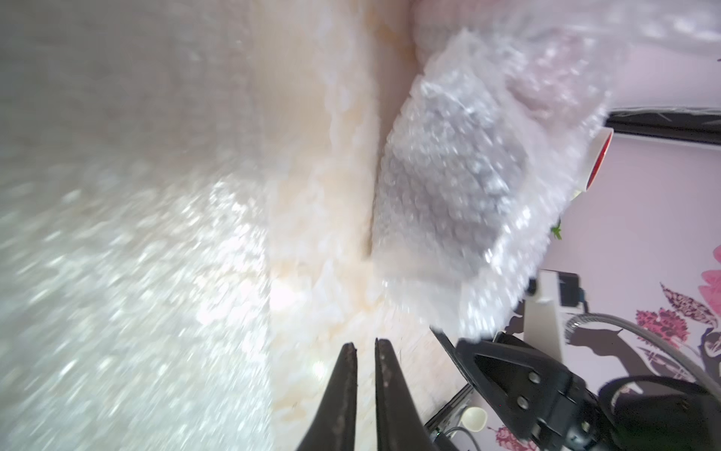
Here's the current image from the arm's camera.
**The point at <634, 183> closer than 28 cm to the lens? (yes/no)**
No

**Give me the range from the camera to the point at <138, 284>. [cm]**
10.1

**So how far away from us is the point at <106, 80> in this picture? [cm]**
7.8

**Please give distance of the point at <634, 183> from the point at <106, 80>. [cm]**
91.2

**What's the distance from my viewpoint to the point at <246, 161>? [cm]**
11.3

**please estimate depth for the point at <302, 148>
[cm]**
13.0

